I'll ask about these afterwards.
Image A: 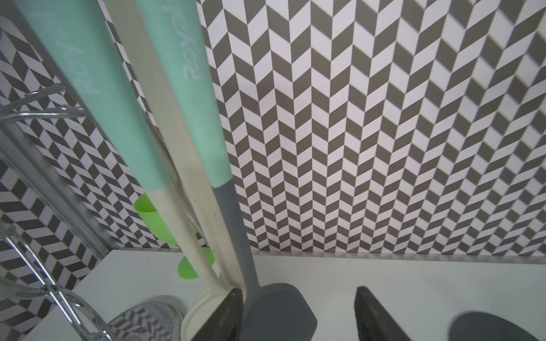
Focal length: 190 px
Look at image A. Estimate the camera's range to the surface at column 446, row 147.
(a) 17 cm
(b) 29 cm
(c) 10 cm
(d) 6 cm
b
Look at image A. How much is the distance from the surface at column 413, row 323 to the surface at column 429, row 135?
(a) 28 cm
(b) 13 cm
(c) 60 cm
a
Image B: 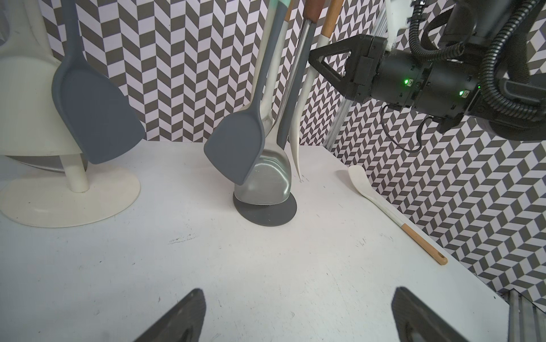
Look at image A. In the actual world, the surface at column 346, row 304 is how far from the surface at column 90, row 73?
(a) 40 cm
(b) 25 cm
a
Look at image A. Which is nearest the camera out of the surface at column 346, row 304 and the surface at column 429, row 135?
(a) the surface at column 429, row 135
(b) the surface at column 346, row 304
a
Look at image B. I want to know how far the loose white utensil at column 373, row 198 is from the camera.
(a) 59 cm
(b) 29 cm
a
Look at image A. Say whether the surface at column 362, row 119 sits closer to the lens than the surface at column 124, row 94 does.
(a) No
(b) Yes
a
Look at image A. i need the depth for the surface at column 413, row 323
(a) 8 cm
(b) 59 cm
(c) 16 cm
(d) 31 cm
d
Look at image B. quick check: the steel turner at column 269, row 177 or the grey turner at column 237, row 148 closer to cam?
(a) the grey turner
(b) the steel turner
a
